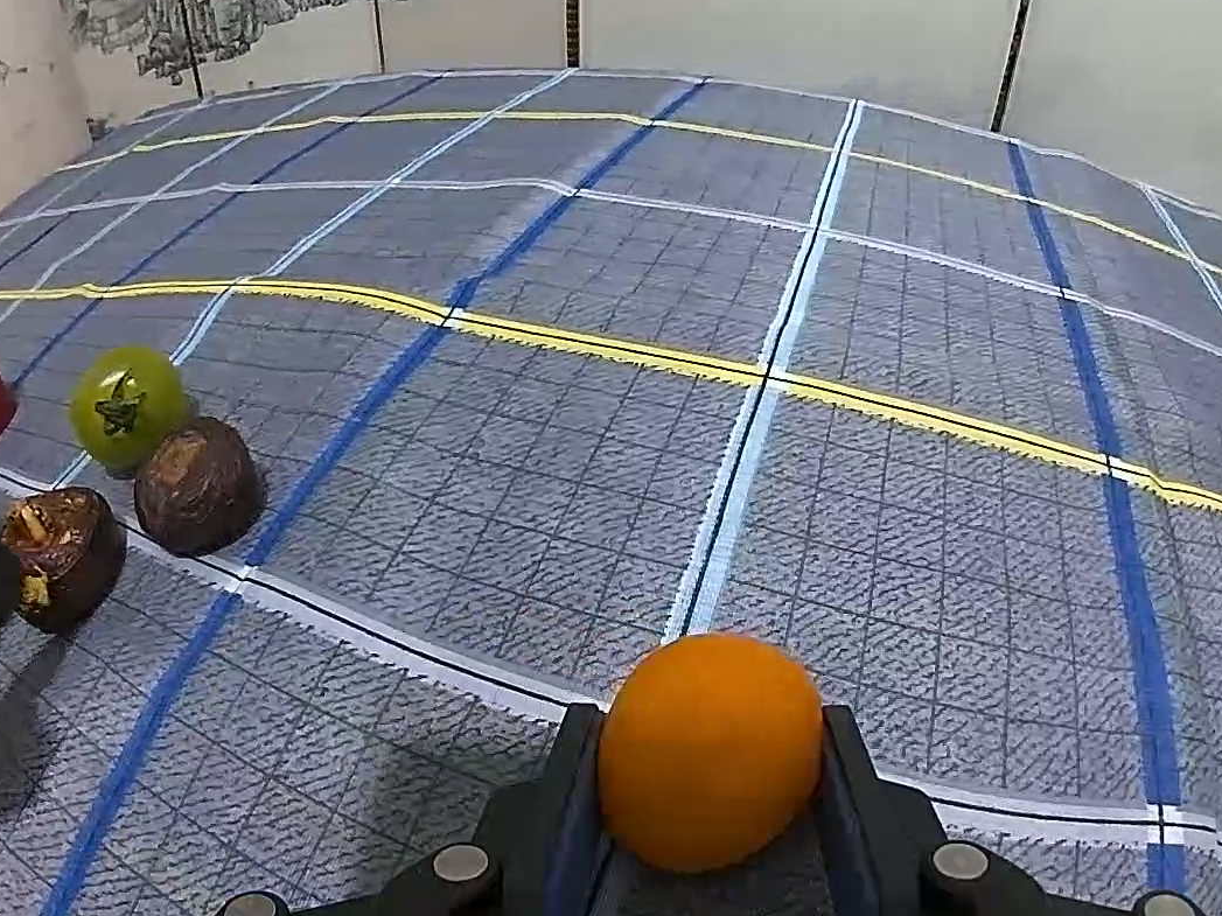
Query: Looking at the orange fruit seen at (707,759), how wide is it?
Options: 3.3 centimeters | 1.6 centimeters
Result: 3.3 centimeters
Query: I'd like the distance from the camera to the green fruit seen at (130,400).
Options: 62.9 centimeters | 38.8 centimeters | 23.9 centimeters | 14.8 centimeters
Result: 14.8 centimeters
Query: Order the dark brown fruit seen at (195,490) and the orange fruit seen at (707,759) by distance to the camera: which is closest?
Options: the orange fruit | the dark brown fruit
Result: the orange fruit
